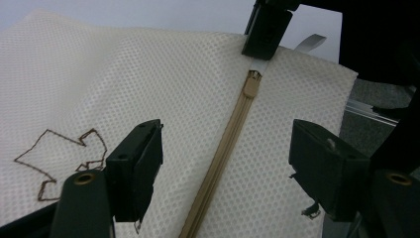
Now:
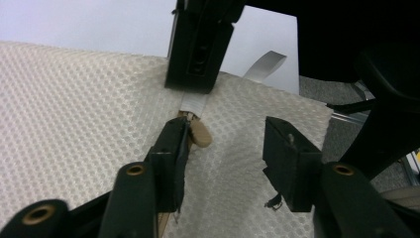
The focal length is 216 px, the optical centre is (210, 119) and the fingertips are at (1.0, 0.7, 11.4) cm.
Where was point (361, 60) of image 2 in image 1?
[401, 50]
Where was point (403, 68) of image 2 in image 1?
out of view
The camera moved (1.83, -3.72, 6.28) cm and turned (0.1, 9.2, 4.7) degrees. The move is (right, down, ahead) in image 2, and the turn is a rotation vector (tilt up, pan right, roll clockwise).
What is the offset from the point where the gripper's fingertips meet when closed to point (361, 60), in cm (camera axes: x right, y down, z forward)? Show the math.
In image 1: (401, 50)
Lens distortion: small, but there's too little parallax to triangulate reliably
Estimated depth ≈ 21.9 cm
Right of the camera ≈ 15.5 cm
Down from the camera ≈ -6.0 cm
Offset = (right, down, depth) - fingertips = (15.5, -6.0, 21.9) - (1.0, 0.7, 11.4) = (14.5, -6.7, 10.5) cm
Between the fingers? no
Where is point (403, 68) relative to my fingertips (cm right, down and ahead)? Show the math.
In image 1: out of view, so can't triangulate
Estimated depth ≈ 20.8 cm
Right of the camera ≈ 18.9 cm
Down from the camera ≈ -4.9 cm
Offset = (right, down, depth) - fingertips = (18.9, -4.9, 20.8) - (1.0, 0.7, 11.4) = (17.9, -5.6, 9.4) cm
Between the fingers? no
